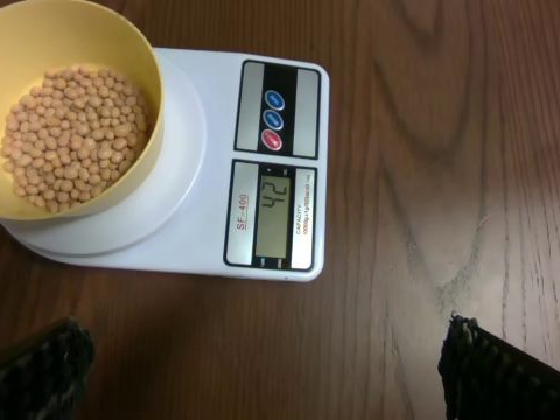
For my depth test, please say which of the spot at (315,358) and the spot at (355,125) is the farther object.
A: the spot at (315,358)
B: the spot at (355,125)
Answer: B
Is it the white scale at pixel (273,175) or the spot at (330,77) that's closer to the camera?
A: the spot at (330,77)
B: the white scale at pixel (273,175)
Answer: B
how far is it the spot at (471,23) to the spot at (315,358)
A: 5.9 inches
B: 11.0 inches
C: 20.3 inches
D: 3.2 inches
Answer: B
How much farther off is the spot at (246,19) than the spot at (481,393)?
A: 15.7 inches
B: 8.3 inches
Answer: B
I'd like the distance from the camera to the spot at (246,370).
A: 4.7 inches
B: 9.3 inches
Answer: B
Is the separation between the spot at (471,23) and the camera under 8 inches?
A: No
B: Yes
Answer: A
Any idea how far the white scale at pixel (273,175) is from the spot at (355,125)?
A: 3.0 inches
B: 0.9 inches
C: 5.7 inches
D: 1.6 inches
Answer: A
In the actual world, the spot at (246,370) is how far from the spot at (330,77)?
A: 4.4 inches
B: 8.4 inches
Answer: B
